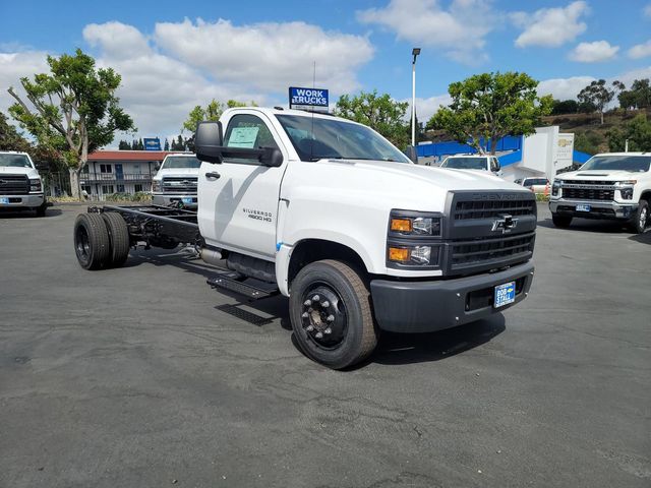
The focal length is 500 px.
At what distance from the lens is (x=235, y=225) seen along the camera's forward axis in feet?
16.4

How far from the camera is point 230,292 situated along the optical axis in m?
6.32

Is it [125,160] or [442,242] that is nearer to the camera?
[442,242]

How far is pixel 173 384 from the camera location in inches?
142

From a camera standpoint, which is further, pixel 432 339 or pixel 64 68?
pixel 64 68

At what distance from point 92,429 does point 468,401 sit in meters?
2.43

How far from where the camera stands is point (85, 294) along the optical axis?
6145mm

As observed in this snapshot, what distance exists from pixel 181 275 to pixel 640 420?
599 cm

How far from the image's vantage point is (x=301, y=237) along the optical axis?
4043 mm

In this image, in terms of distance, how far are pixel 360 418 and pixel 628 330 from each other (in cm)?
340

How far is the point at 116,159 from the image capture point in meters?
64.3

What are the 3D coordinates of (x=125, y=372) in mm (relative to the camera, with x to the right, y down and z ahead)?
(-1540, 991, 3816)

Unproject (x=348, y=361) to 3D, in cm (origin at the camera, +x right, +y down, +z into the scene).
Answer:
(17, 89, 374)

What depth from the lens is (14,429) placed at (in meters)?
2.96

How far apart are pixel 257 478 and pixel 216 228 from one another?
3191mm

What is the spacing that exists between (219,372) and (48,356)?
1.50 metres

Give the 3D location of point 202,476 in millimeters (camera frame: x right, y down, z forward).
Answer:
(-630, 1195, 2547)

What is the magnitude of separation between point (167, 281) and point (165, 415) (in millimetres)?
4059

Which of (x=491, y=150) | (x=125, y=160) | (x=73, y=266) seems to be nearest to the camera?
(x=73, y=266)

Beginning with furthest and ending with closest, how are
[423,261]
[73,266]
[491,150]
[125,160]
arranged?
[125,160], [491,150], [73,266], [423,261]

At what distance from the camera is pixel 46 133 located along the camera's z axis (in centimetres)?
2636

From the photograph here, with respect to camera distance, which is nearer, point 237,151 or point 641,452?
point 641,452

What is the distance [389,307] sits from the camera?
3469 mm
